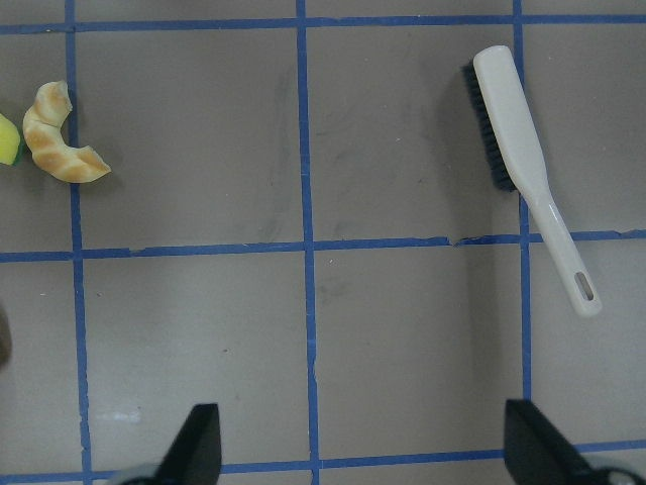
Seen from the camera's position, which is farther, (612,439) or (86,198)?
(612,439)

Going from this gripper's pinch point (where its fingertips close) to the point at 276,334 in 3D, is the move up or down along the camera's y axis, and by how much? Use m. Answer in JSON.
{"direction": "down", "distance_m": 0.044}

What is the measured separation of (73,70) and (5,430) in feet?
1.287

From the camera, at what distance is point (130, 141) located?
49.4 centimetres

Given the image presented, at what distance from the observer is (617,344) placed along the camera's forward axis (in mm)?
525

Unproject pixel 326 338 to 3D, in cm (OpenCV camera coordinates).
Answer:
(-0.3, 10.9, 51.0)

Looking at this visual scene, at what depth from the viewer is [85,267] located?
49.6cm

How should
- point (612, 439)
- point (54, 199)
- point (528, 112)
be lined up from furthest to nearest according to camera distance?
point (612, 439) > point (54, 199) > point (528, 112)

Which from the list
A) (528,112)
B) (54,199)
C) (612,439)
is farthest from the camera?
(612,439)

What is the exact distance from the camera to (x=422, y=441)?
0.518 m

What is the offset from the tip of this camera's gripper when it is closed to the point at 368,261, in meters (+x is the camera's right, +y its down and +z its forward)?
(0.033, -0.036, 0.349)

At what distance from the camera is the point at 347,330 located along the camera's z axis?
510 millimetres

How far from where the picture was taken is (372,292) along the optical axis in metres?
0.510

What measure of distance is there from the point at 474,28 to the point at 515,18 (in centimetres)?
4.7

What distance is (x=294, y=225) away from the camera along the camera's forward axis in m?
0.504

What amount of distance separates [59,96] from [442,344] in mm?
477

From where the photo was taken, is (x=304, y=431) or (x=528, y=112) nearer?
(x=528, y=112)

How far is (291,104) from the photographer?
500 mm

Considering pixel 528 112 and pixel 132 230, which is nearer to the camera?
pixel 528 112

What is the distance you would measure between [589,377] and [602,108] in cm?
30.1

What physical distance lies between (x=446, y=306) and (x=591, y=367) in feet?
0.595

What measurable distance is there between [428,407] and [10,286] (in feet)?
1.539

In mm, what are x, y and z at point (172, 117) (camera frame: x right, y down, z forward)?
(-166, -129, 494)

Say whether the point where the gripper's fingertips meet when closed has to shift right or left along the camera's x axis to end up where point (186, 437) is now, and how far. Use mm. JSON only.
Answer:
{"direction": "left", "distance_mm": 48}

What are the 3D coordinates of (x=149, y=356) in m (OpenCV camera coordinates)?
(-0.193, 0.126, 0.502)

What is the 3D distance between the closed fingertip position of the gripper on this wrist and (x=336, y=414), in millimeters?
377

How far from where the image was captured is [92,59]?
48.9cm
